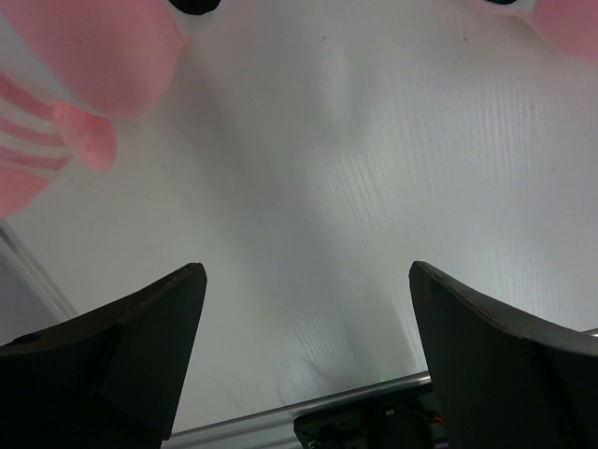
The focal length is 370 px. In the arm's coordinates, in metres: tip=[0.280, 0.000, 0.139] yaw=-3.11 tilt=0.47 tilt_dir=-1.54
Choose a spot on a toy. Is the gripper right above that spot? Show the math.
Toy: at (565, 22)
Where the gripper would land: (308, 184)
Error right in the image ~ 0.124 m
Error up in the image ~ 0.096 m
Image right, in the arm's axes = (cos(yaw), sin(yaw)) = (cos(-3.11), sin(-3.11)) = (-1.000, -0.032)
Image up, in the arm's axes = (-sin(yaw), cos(yaw)) = (0.032, -1.000)
Move = error right * image right + error up * image up = 0.124 * (-1.000, -0.032) + 0.096 * (0.032, -1.000) = (-0.121, -0.100) m
Target = tip + move = (0.280, 0.000) + (-0.121, -0.100) = (0.159, -0.100) m
Length of the move = sqrt((-0.121)**2 + (-0.100)**2) = 0.157 m
Lined up (within 0.02 m)? 0.157 >= 0.02, so no
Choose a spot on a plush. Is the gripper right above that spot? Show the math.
Plush: at (84, 65)
Where the gripper would land: (308, 184)
Error right in the image ~ -0.095 m
Error up in the image ~ 0.080 m
Image right, in the arm's axes = (cos(yaw), sin(yaw)) = (cos(-3.11), sin(-3.11)) = (-1.000, -0.032)
Image up, in the arm's axes = (-sin(yaw), cos(yaw)) = (0.032, -1.000)
Move = error right * image right + error up * image up = -0.095 * (-1.000, -0.032) + 0.080 * (0.032, -1.000) = (0.098, -0.077) m
Target = tip + move = (0.280, 0.000) + (0.098, -0.077) = (0.378, -0.077) m
Length of the move = sqrt(0.098**2 + (-0.077)**2) = 0.125 m
Lined up (within 0.02 m)? 0.125 >= 0.02, so no
